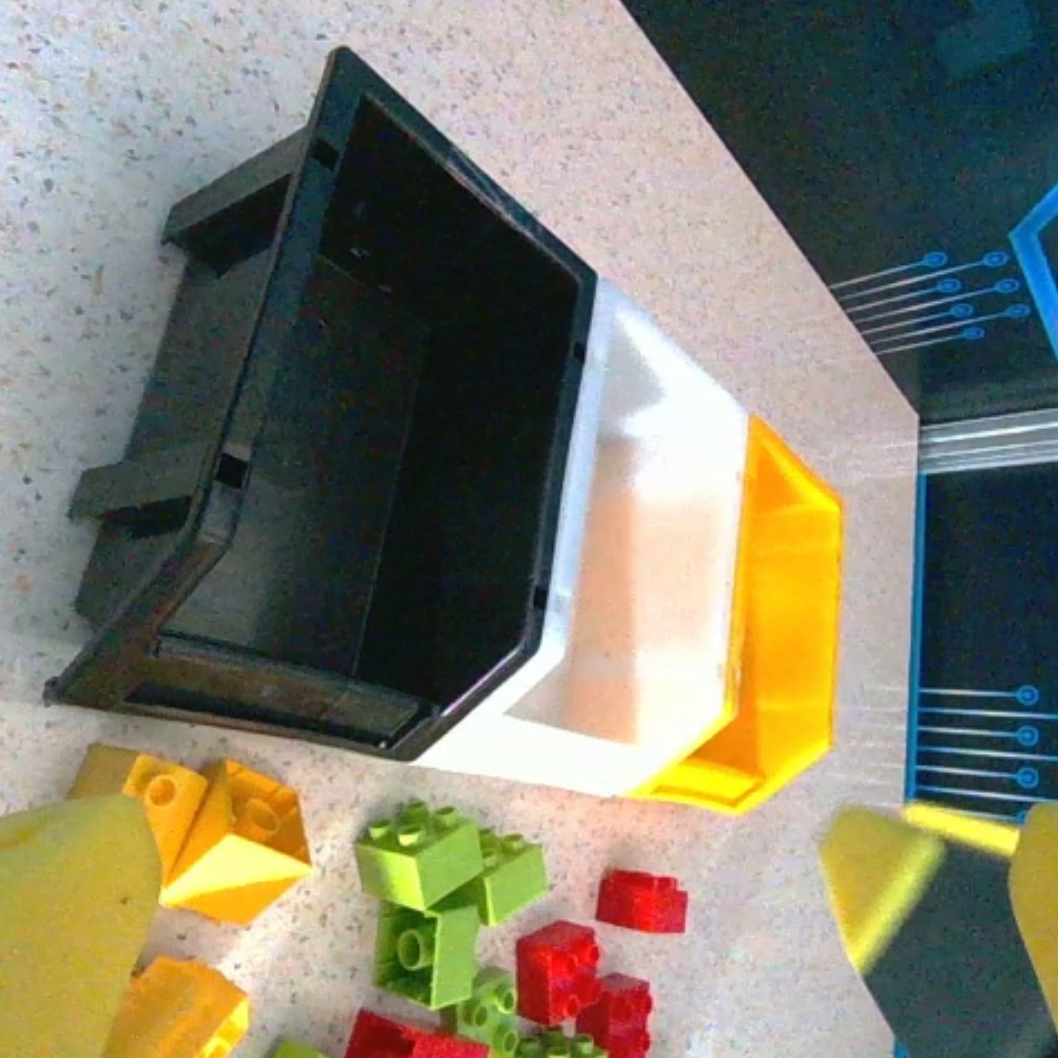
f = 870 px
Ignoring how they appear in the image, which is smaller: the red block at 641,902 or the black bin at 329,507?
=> red block
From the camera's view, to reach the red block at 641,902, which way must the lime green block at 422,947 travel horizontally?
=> right
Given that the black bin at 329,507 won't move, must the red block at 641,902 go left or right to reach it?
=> left
